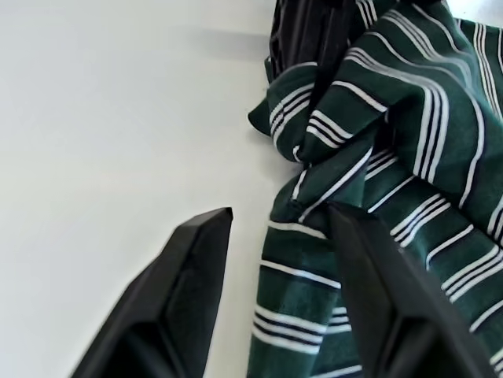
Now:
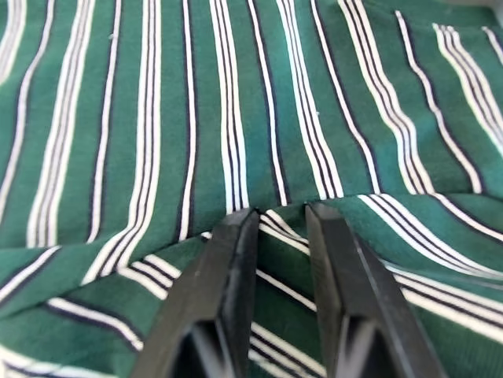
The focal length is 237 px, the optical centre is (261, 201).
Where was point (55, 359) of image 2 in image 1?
out of view
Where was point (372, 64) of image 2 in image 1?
out of view
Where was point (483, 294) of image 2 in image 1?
out of view
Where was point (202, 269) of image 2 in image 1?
on the gripper
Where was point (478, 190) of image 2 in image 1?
out of view
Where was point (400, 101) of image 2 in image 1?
out of view
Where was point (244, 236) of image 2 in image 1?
on the gripper
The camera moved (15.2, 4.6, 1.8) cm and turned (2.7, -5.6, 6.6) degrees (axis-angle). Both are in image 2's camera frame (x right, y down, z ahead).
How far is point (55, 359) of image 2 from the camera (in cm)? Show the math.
Same point in image 1: out of view, so can't triangulate
Depth ≈ 7.3 cm
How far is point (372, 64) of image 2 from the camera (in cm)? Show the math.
Same point in image 1: out of view, so can't triangulate
Depth ≈ 13.2 cm
